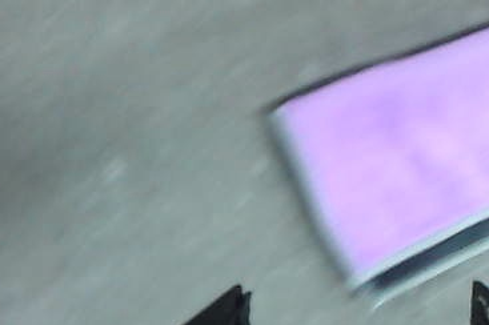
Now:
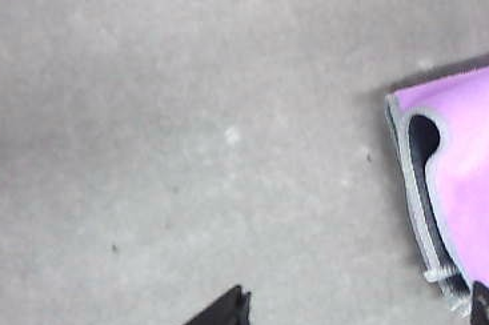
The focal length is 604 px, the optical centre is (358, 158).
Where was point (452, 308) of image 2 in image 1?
[373, 307]
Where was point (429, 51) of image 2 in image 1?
[312, 58]
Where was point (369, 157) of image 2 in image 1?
[267, 170]
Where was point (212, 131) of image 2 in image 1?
[89, 170]
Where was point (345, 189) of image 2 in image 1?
[244, 207]
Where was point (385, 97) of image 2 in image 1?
[272, 111]
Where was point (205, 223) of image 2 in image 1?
[97, 266]
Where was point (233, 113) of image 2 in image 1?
[112, 147]
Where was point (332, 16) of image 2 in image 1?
[205, 34]
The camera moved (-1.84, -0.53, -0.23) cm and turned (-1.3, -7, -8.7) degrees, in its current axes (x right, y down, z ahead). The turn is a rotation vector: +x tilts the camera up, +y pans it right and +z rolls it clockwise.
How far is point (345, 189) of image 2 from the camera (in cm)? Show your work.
In image 1: (244, 207)
Lens distortion: small
With the camera's turn undone = (244, 207) rotated by (1.3, 7, 8.7) degrees = (314, 181)
Shift in x = 314 - 345 = -31 px
Pixels from centre = 314 - 358 = -44 px
Depth = (focal length * move right - pixels from centre * move ahead) / shift = (604 * (-1.84) - (-44) * (-0.23)) / (-31) = (-1111.36 - 10.12) / (-31) = -1121.48 / (-31) = 36.2 cm
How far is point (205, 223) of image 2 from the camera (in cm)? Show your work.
In image 1: (97, 266)
Lens distortion: small
With the camera's turn undone = (97, 266) rotated by (1.3, 7, 8.7) degrees = (170, 214)
Shift in x = 170 - 205 = -35 px
Pixels from centre = 170 - 358 = -188 px
Depth = (focal length * move right - pixels from centre * move ahead) / shift = (604 * (-1.84) - (-188) * (-0.23)) / (-35) = (-1111.36 - 43.24) / (-35) = -1154.6 / (-35) = 33.0 cm
